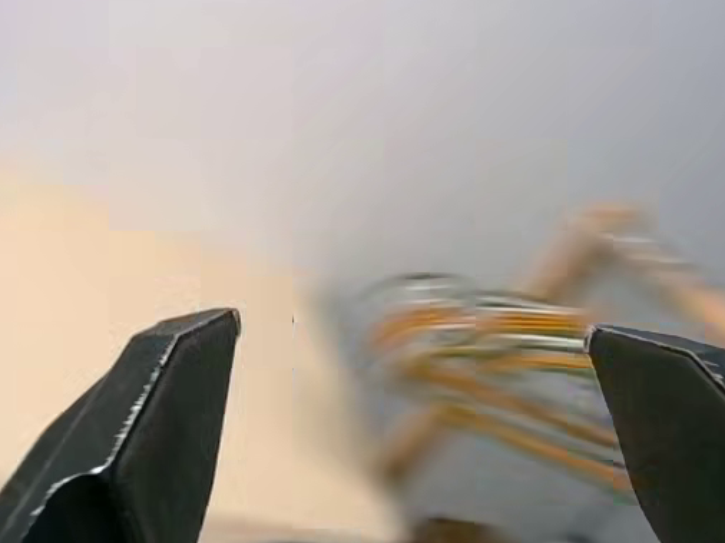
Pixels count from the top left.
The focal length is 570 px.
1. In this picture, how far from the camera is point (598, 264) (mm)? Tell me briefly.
Point (598, 264) lies at roughly 484 mm from the camera.
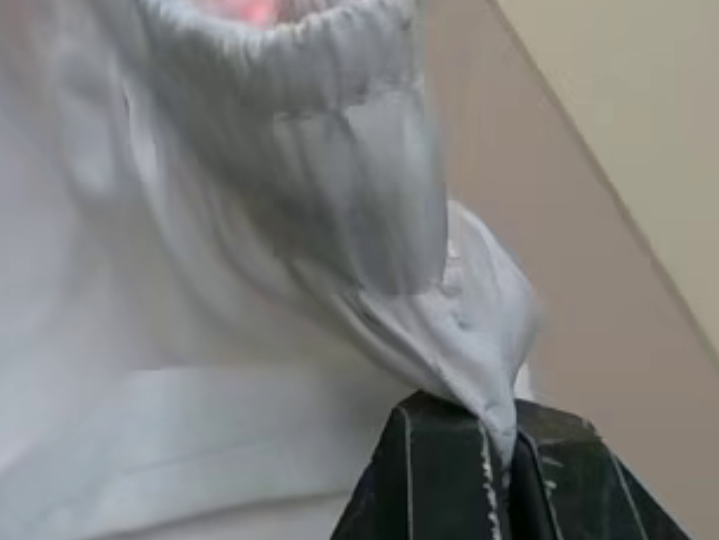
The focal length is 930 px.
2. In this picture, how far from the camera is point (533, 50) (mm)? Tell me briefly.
Point (533, 50) lies at roughly 392 mm from the camera.
